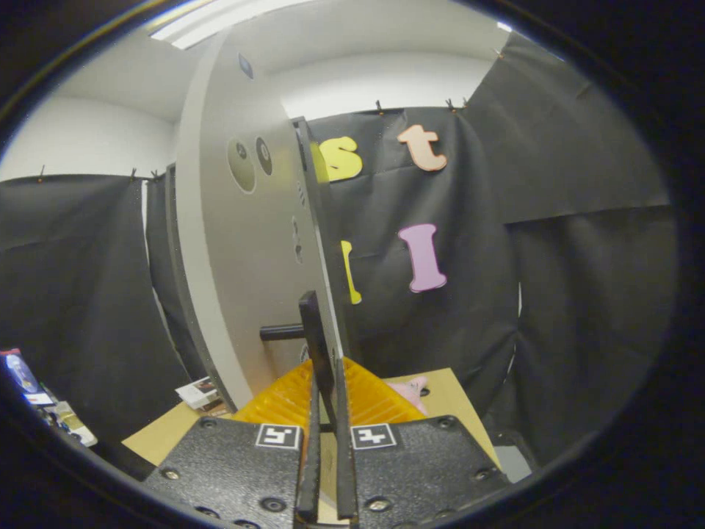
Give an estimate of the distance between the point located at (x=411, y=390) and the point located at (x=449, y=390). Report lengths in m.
0.171 m.
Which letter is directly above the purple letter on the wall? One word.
t
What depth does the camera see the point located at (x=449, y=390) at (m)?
0.675 m.
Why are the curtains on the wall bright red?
The curtains aren't red; they are black.
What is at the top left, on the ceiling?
a ceiling light
